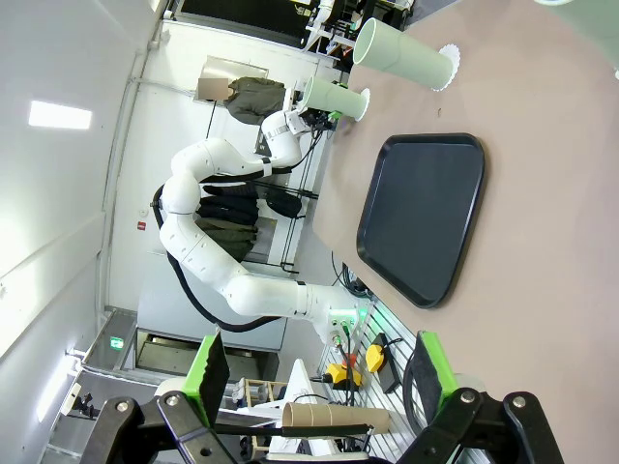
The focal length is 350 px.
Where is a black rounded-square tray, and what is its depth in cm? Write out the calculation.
Location: (426, 217)
Opposite edges: (398, 290), (441, 133)
Size in pixels = √((441 - 398)² + (290 - 133)²) = 163 px
Real size ≈ 26.5 cm
Depth = focal length · real size / size in pixels = 350 · 26.5 / 163 = 56.9 cm
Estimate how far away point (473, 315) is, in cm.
40.3
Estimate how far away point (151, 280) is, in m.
3.99
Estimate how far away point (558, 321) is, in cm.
27.9
